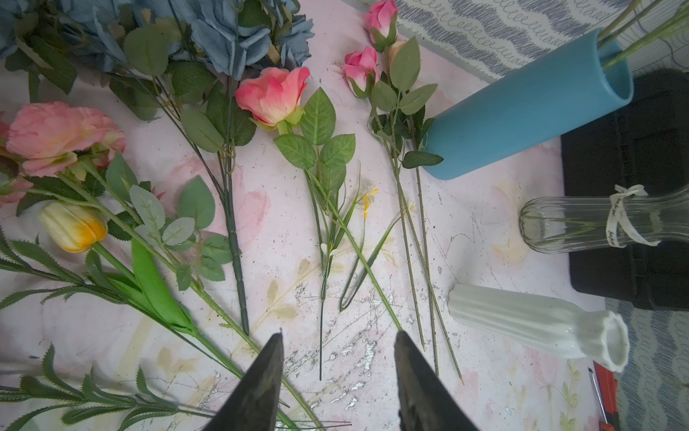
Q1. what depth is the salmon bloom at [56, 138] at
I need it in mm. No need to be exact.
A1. The salmon bloom at [56, 138] lies at roughly 181mm from the camera.

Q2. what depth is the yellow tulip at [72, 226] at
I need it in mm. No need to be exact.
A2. The yellow tulip at [72, 226] lies at roughly 198mm from the camera.

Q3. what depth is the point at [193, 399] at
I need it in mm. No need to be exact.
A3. The point at [193, 399] lies at roughly 242mm from the camera.

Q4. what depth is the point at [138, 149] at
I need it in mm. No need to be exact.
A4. The point at [138, 149] lies at roughly 249mm from the camera.

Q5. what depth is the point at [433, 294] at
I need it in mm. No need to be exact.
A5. The point at [433, 294] lies at roughly 365mm from the camera.

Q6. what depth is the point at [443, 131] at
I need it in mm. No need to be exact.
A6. The point at [443, 131] lies at roughly 341mm from the camera.

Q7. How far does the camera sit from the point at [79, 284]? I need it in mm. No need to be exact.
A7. The distance between the camera and the point at [79, 284] comes out to 207mm.

